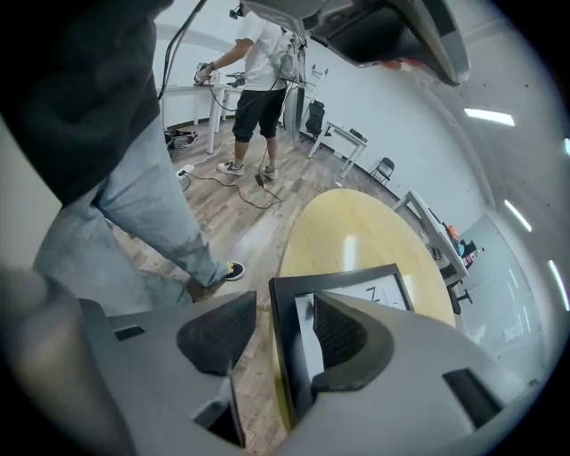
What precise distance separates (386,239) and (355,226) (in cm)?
9.6

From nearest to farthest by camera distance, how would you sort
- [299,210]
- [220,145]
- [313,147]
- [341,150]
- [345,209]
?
[345,209]
[299,210]
[220,145]
[313,147]
[341,150]

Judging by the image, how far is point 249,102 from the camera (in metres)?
0.82

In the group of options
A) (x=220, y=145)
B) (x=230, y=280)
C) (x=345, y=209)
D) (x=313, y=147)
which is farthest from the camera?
(x=313, y=147)

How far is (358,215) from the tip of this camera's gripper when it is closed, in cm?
22.1

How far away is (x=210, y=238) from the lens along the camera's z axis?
0.84m

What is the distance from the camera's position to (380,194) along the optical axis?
300.2cm

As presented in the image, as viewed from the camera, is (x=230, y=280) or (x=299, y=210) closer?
(x=230, y=280)

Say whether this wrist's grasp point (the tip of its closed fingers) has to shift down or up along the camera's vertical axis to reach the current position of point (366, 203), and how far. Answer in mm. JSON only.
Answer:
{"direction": "up", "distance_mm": 109}

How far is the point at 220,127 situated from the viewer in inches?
78.90

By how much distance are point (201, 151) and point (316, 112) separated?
112.52 inches

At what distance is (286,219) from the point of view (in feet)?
3.96

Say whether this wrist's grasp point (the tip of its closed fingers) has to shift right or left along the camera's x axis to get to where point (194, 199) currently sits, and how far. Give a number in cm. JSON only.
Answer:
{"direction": "left", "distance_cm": 71.2}

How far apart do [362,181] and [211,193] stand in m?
3.27

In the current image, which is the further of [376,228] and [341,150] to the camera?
[341,150]

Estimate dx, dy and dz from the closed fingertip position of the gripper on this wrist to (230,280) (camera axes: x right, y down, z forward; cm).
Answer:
(-30.6, 26.9, 63.0)

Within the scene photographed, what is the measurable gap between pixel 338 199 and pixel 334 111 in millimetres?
4149

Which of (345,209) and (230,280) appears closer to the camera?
(345,209)

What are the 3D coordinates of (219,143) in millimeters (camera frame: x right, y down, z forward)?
(-903, -1178, 1636)

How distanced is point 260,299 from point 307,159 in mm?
2390

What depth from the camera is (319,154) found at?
2.85m

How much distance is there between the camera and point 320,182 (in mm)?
1933

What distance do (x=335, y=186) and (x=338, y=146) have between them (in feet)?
7.27

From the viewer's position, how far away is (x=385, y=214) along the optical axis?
12.10 inches

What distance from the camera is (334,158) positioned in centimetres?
312.1

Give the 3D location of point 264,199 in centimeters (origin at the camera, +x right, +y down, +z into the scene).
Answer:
(-17.4, -26.5, 126.8)

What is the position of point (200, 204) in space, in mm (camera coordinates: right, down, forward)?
(-652, -176, 965)
